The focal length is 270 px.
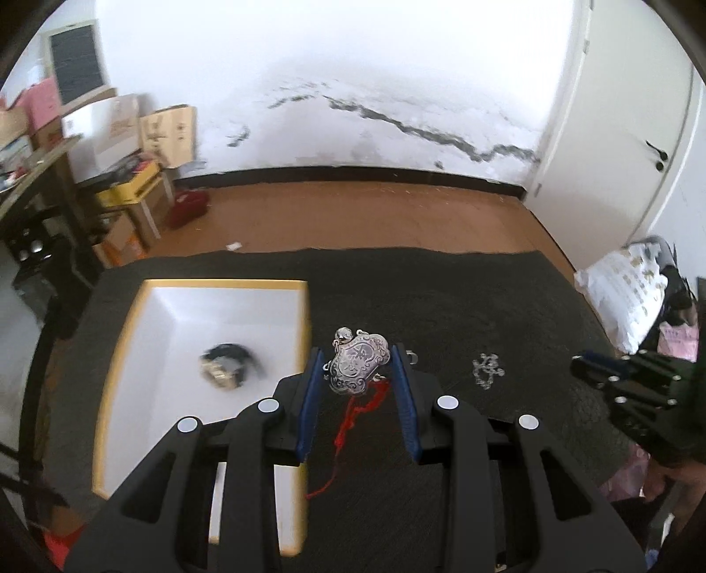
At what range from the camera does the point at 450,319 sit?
1.450ft

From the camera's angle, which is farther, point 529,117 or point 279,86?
point 529,117

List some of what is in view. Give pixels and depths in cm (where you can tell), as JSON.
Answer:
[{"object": "dark bracelet", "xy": [227, 366]}, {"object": "yellow box", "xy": [133, 335], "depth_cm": 26.8}, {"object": "silver pendant", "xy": [355, 364], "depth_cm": 11.8}]

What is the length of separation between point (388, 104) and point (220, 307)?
1.406 meters

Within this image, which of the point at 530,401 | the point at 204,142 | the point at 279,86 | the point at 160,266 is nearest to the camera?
the point at 530,401

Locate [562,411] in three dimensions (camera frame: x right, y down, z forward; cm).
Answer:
(36.4, 22.1, 32.9)

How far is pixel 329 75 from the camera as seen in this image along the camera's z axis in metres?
1.084

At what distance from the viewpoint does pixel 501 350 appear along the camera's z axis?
16.05 inches

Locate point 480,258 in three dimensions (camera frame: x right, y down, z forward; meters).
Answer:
(0.281, -0.059, 0.555)

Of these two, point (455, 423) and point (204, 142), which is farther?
point (204, 142)

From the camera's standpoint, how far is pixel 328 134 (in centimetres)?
134.7

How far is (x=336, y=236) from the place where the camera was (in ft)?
4.128

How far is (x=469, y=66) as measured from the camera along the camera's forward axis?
104.9 centimetres

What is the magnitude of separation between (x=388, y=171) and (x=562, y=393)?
1513 mm

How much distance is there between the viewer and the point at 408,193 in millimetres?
1566

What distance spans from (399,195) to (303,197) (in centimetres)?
56.6

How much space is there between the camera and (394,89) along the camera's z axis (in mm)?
1175

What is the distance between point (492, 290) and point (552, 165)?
1.588 m
